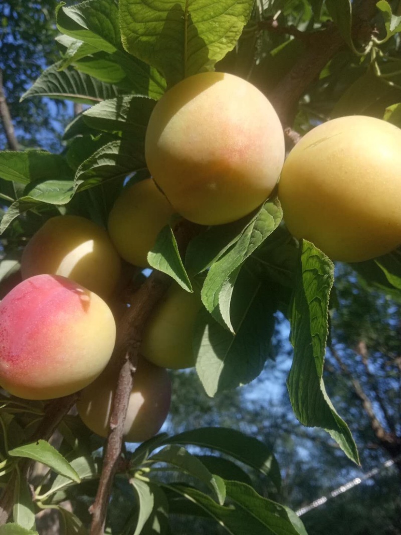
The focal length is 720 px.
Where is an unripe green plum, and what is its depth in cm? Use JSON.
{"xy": [214, 147], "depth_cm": 25.5}
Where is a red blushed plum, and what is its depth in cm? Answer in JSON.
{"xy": [73, 254], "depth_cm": 30.0}
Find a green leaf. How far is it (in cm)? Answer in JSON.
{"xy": [314, 348], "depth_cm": 23.7}
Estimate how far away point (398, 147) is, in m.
0.261
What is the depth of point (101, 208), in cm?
32.8
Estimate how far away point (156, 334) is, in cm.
31.4
